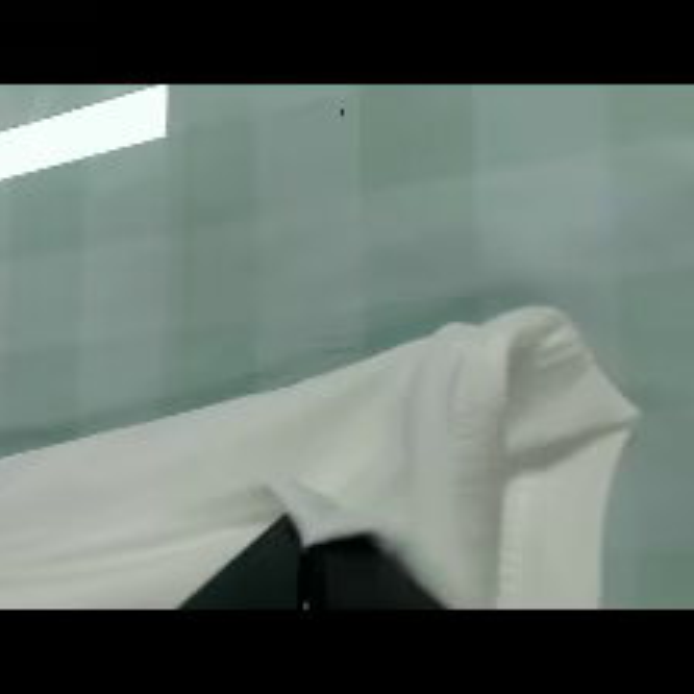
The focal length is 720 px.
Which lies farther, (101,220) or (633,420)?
(101,220)

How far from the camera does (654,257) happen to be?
21.7 centimetres

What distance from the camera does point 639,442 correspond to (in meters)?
0.210

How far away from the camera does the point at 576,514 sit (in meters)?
0.211

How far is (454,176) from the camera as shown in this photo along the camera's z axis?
0.796 ft

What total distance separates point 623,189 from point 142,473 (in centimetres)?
18.3

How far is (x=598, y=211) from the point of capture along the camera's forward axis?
0.739ft

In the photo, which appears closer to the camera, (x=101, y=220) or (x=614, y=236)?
(x=614, y=236)

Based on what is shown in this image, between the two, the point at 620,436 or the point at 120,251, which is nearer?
the point at 620,436

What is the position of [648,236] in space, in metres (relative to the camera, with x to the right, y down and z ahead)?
(0.088, -0.032, 0.219)

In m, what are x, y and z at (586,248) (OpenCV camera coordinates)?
(0.072, -0.030, 0.224)

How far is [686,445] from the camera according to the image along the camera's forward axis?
0.206m

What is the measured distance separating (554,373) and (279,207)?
4.47 inches

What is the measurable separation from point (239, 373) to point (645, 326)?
5.19 inches

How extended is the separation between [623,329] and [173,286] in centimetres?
15.7

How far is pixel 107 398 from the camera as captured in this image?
270 millimetres

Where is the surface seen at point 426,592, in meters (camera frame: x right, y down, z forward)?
(0.015, 0.048, 0.138)

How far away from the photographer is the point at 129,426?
0.866ft

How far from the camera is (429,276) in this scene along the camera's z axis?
0.781ft

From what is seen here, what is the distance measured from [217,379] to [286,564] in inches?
4.66
